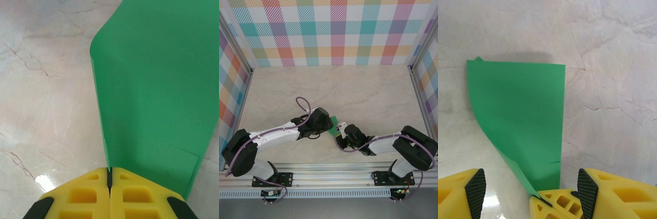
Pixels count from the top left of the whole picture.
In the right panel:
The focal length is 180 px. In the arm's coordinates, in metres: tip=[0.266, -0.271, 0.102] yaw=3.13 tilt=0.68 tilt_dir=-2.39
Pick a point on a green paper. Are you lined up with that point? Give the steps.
Green paper: pixel (523, 109)
Where the gripper would land if lowered vertically: (484, 147)
Offset right in the picture: about 0.037 m
Offset up in the picture: about 0.035 m
Picture right, in the arm's axes = (cos(yaw), sin(yaw)) = (cos(3.13), sin(3.13)) = (-1.000, 0.012)
Picture up, in the arm's axes = (-sin(yaw), cos(yaw)) = (-0.012, -1.000)
Move = offset right * picture right + offset up * picture up = 0.037 * (-1.000, 0.012) + 0.035 * (-0.012, -1.000) = (-0.037, -0.035) m
New position = tip + move = (0.266, -0.271) + (-0.037, -0.035) = (0.229, -0.306) m
Length of the move = sqrt((-0.037)^2 + (-0.035)^2) = 0.051 m
Lined up (within 0.02 m)? 0.051 >= 0.02, so no
